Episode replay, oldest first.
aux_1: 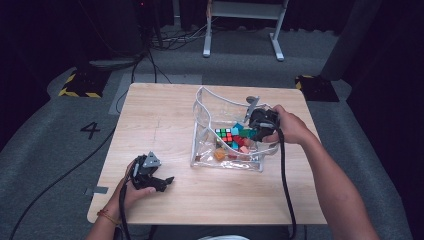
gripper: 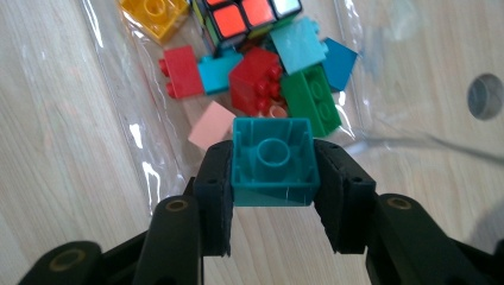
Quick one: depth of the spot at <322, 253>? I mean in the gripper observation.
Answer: About 0.240 m from the camera.
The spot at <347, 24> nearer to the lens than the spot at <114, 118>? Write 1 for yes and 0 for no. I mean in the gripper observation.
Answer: 0
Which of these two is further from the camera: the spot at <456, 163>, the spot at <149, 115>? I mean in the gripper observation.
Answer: The spot at <456, 163> is further.
